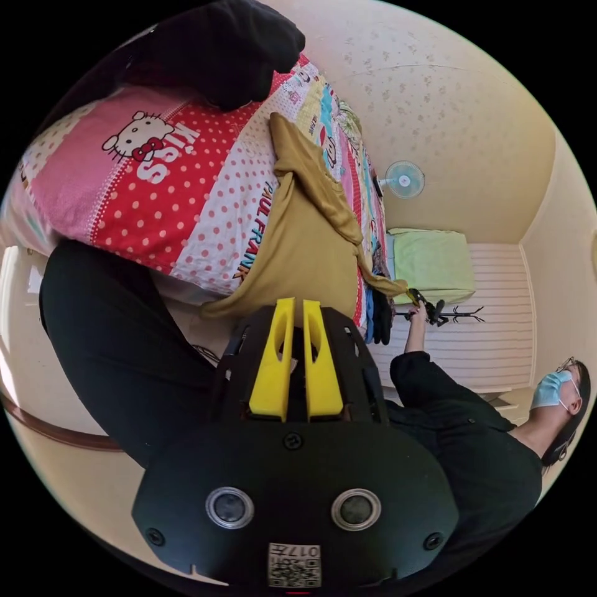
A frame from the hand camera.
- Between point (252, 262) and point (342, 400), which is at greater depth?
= point (252, 262)
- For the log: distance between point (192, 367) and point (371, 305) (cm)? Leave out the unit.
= 66.3
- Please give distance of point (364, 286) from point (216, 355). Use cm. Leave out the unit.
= 69.2
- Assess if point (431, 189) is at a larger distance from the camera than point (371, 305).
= yep
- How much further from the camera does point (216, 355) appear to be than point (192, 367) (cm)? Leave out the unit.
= 53.0
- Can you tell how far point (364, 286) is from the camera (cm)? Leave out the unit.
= 66.1
